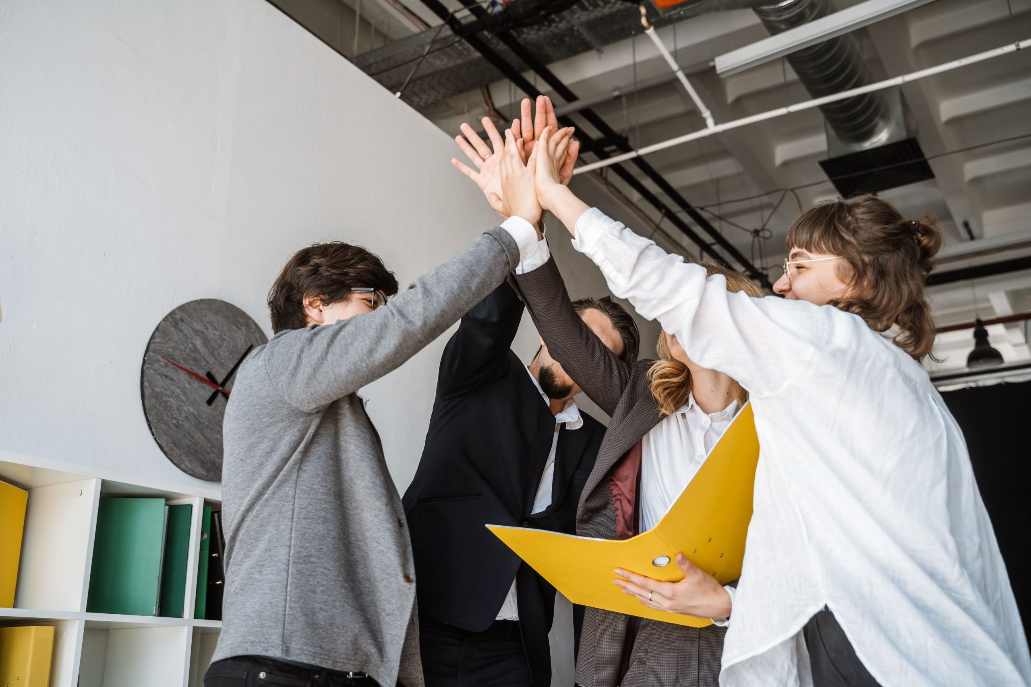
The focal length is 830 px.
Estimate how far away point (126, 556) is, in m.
2.086
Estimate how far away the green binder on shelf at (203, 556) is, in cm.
224.8
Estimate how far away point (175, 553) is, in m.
2.178
